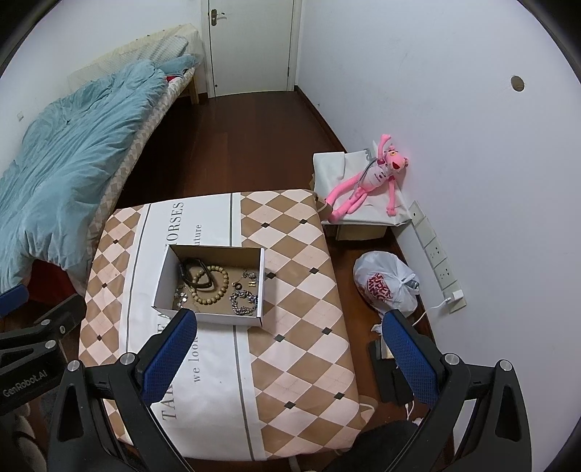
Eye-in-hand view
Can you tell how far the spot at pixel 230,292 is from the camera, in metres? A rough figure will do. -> around 0.40 metres
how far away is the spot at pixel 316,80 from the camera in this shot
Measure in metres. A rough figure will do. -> around 1.47 metres
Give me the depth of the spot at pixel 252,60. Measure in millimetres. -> around 1653 millimetres
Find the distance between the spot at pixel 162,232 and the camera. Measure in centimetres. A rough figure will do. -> around 46 centimetres
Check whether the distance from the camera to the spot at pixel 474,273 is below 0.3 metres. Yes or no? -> no
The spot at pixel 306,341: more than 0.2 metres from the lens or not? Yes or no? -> yes
